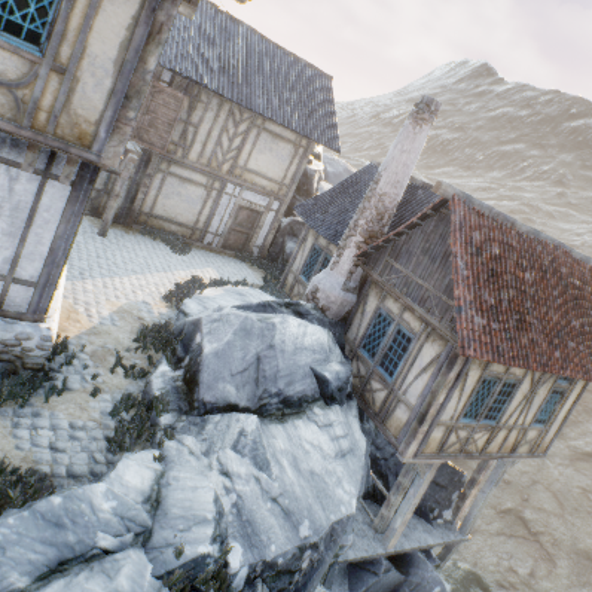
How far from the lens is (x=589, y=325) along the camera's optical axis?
44.6 feet

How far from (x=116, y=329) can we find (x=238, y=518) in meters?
5.61

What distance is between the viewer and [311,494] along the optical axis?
28.4 feet

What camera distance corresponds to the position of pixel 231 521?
24.2 feet

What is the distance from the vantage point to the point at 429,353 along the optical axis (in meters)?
11.1

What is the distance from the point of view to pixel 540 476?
28.8 meters

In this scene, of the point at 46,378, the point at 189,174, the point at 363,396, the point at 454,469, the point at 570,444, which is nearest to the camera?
the point at 46,378

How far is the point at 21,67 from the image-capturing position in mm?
6292

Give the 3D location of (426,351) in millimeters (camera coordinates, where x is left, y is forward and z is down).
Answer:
(-3120, 11221, 1282)

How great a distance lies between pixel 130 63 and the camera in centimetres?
660

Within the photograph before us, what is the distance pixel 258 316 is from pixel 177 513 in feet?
17.8

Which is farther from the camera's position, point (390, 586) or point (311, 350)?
point (390, 586)

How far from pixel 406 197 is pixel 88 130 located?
37.0 ft

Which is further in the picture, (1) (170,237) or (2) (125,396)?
(1) (170,237)

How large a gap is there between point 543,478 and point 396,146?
25.2 m

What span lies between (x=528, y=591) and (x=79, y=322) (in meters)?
23.5

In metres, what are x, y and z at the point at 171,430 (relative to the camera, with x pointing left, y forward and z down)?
(2.02, 8.45, 2.18)

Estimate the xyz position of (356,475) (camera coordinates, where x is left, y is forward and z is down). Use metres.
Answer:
(-1.26, 9.92, 3.55)

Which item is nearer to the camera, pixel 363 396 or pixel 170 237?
pixel 363 396

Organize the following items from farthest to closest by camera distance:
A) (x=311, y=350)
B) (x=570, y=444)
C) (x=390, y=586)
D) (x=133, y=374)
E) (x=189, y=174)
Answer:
(x=570, y=444) > (x=189, y=174) > (x=390, y=586) > (x=311, y=350) > (x=133, y=374)

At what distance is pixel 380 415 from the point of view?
39.7ft

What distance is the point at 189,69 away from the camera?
53.1 feet

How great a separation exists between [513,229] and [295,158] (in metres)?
10.3
